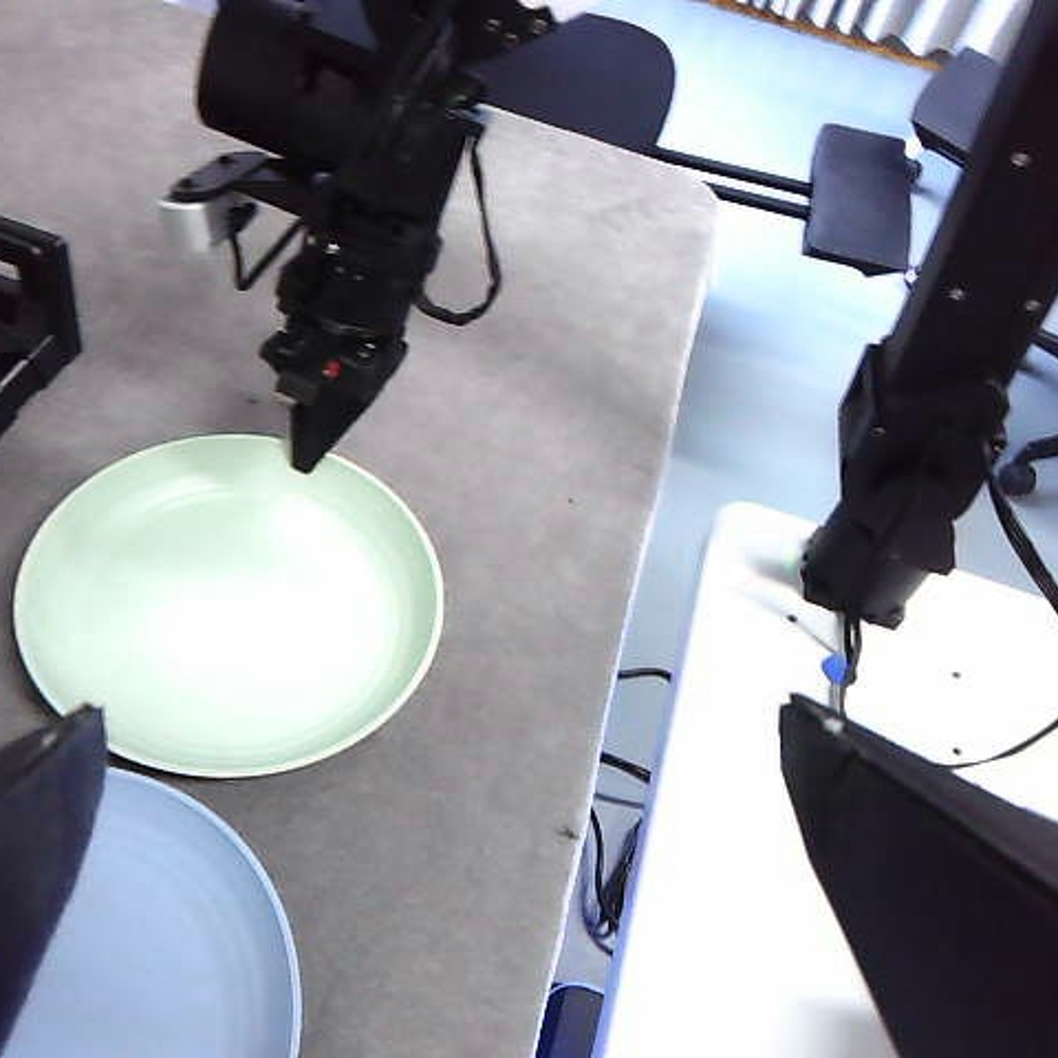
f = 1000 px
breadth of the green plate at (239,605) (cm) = 20
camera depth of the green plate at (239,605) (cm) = 50
